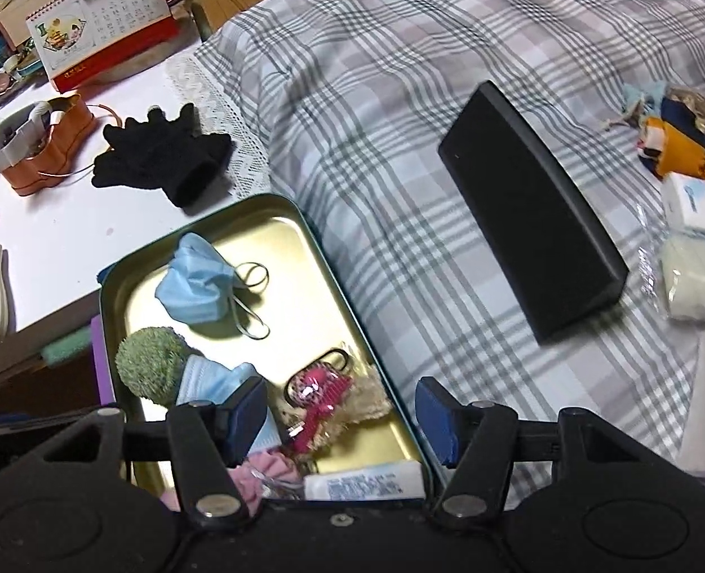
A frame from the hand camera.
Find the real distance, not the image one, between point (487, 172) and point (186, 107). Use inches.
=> They're about 16 in apart.
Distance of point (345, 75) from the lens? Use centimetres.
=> That's 37 cm.
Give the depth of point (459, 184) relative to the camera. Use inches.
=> I'd estimate 11 in.
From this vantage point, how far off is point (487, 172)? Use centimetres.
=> Estimated at 26 cm.
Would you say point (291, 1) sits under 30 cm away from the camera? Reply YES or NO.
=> NO.
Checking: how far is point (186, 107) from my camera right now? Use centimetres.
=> I'd estimate 49 cm.
